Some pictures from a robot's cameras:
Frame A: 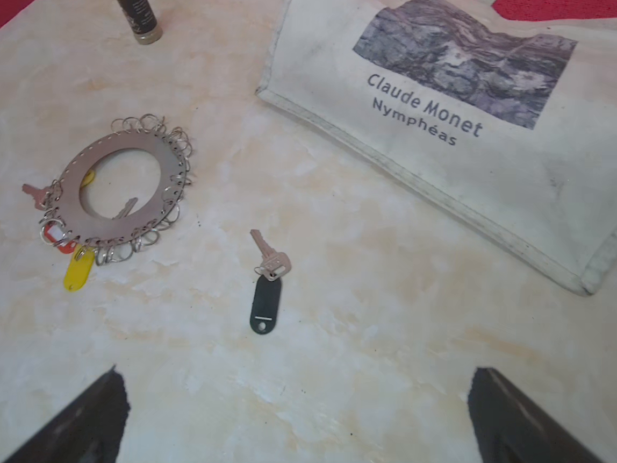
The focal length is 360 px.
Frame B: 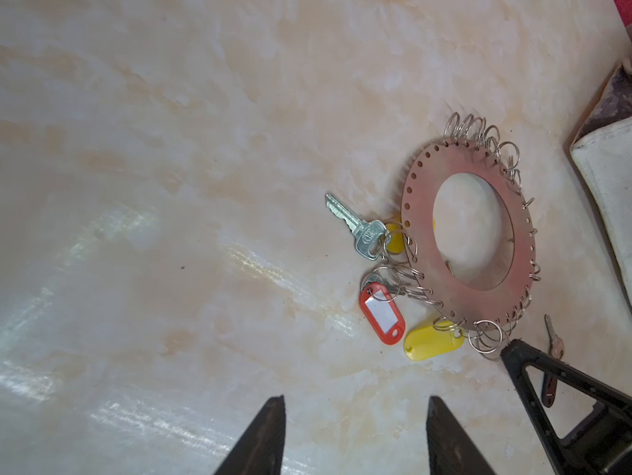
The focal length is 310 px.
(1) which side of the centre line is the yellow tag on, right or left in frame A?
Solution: left
